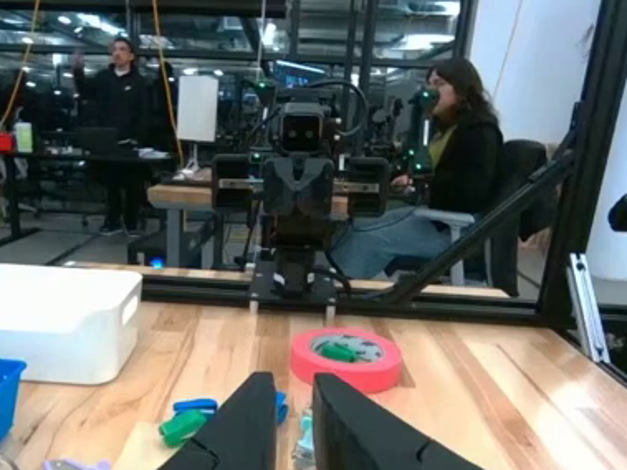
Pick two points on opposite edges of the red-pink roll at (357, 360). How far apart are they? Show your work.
True size ≈ 11.4 cm
Edges: (292, 348), (401, 368)
Apparent size = √((401 - 292)² + (368 - 348)²) = 111 px
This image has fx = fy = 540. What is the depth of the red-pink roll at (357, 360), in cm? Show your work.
Distance from the camera = focal length · true size / apparent size = 540 · 11.4 / 111 = 55.5 cm
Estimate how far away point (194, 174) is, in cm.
220.5
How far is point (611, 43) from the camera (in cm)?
62.8
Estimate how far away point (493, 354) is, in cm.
64.7
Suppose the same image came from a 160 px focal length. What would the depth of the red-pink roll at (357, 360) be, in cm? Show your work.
Distance from the camera = focal length · true size / apparent size = 160 · 11.4 / 111 = 16.4 cm
